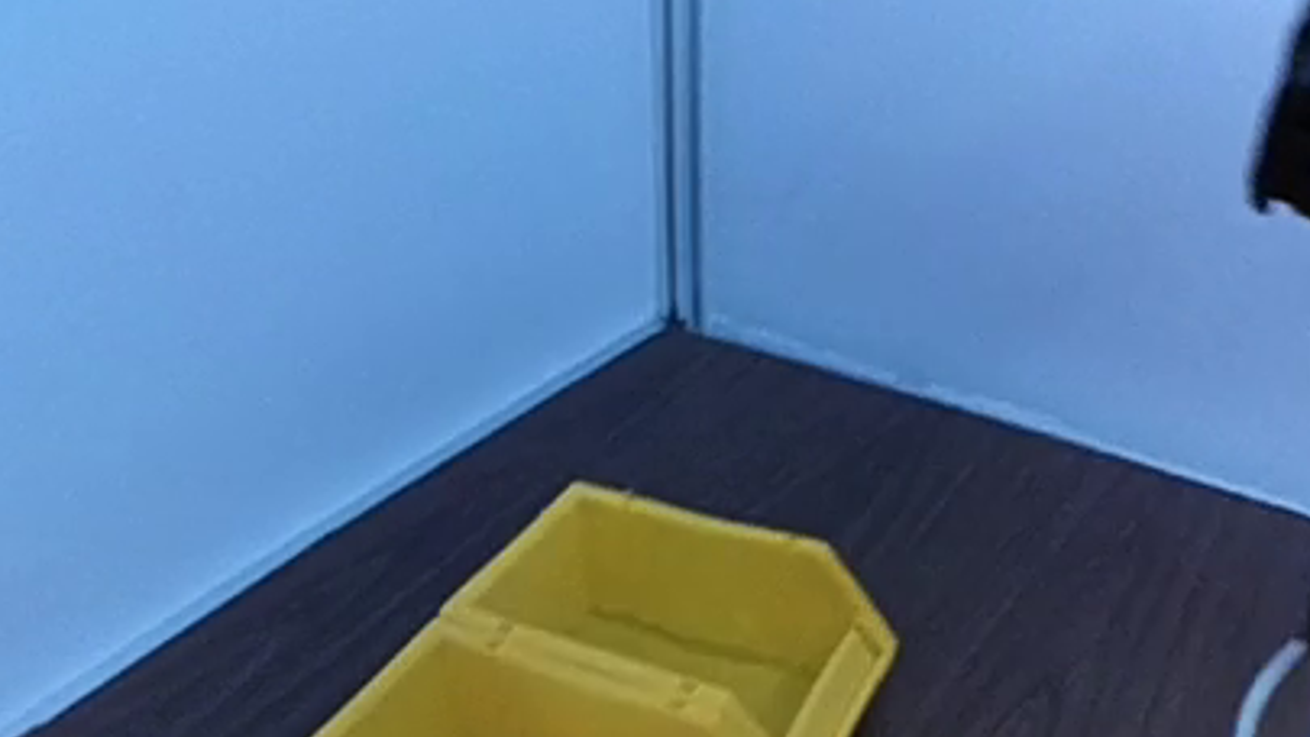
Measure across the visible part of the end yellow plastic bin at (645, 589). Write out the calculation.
True size ≈ 18.2 cm
Edges: (533, 524), (865, 707)
Apparent size = √((865 - 533)² + (707 - 524)²) = 379 px
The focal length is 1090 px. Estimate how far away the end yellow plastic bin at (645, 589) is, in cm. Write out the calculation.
Depth = focal length × true size / apparent size = 1090 × 18.2 / 379 = 52.3 cm
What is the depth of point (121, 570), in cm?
54.6
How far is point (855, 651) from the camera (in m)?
0.50
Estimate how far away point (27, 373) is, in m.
0.47
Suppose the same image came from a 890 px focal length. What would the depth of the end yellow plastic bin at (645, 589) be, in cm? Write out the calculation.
Depth = focal length × true size / apparent size = 890 × 18.2 / 379 = 42.7 cm
